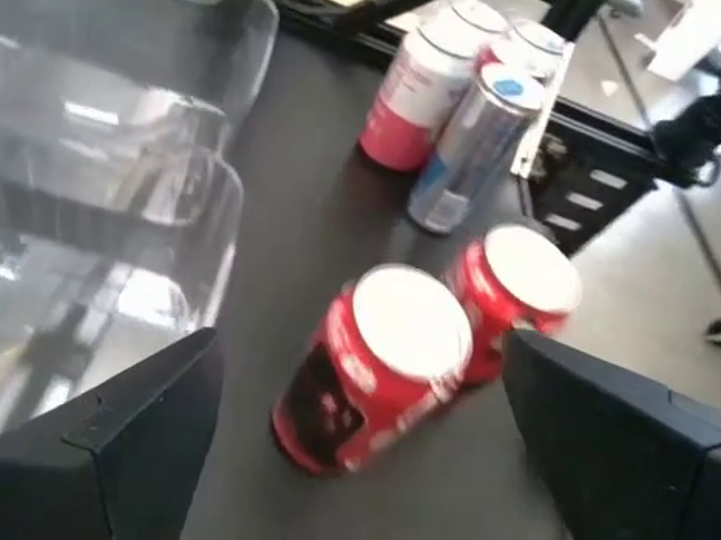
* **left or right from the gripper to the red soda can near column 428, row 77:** right
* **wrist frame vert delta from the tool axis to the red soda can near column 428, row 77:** up 62 mm
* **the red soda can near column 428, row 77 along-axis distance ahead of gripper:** 328 mm
